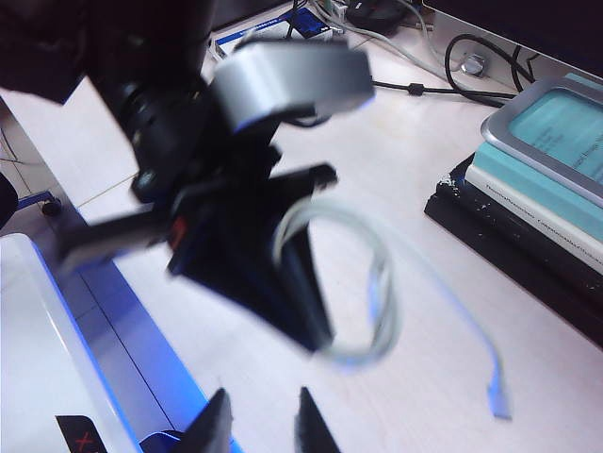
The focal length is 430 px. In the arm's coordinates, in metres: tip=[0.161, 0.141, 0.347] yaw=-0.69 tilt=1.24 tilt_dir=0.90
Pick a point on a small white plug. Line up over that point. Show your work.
Small white plug: pixel (498, 397)
Going straight down, the gripper lands: below the image
Offset right in the image ≈ 0.164 m
Offset up in the image ≈ 0.100 m
Image right, in the arm's axes = (cos(yaw), sin(yaw)) = (cos(-0.69), sin(-0.69)) = (0.771, -0.637)
Image up, in the arm's axes = (-sin(yaw), cos(yaw)) = (0.637, 0.771)
Move = offset right × image right + offset up × image up = 0.164 × (0.771, -0.637) + 0.100 × (0.637, 0.771) = (0.190, -0.027) m
Target = tip + move = (0.161, 0.141) + (0.190, -0.027) = (0.351, 0.114) m
Length of the move = √(0.190² + (-0.027)²) = 0.192 m
Already lined up (within 0.02 m)? 0.192 ≥ 0.02, so no
